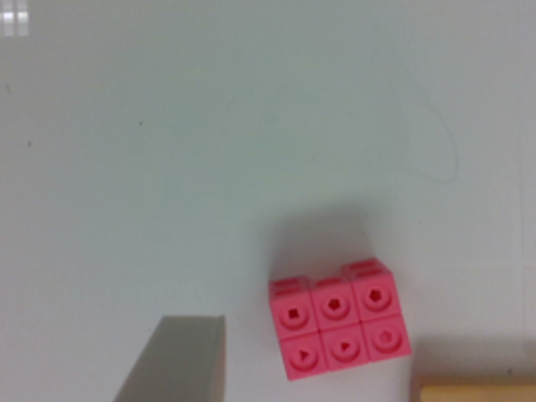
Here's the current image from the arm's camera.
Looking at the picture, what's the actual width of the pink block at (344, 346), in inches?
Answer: 0.7 inches
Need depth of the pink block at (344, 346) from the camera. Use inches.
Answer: 11.7 inches
